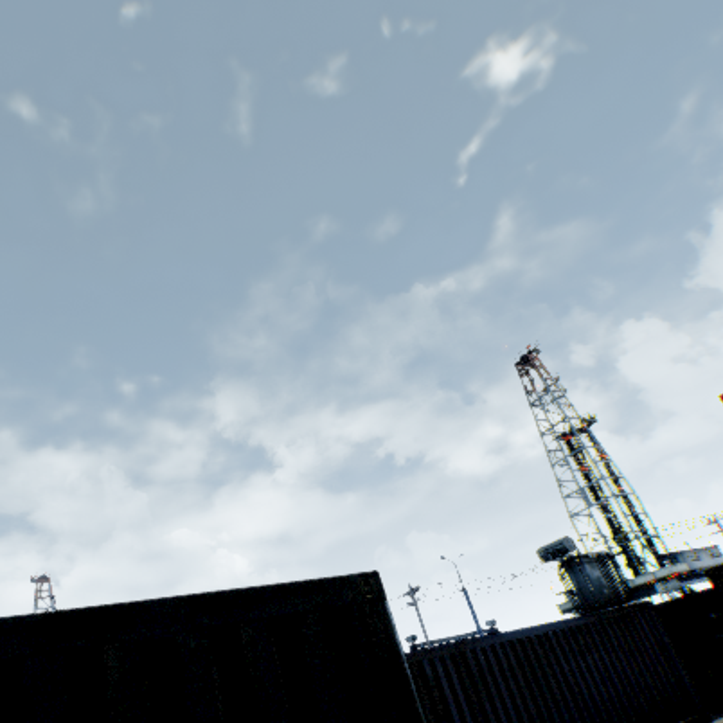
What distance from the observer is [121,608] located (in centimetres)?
262

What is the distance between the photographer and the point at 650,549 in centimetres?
6325

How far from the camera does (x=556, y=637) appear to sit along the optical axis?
13583 mm

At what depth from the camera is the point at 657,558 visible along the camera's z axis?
56511 mm

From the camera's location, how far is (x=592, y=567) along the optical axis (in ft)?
99.1

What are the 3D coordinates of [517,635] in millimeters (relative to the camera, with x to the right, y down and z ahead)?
(3391, 6306, 12903)

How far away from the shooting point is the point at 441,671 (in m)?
11.2

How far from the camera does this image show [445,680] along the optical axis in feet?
36.6

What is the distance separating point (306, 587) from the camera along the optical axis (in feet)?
10.7

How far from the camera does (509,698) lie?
1179 cm

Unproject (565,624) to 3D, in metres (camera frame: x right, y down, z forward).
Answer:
(4.76, 6.47, 13.95)
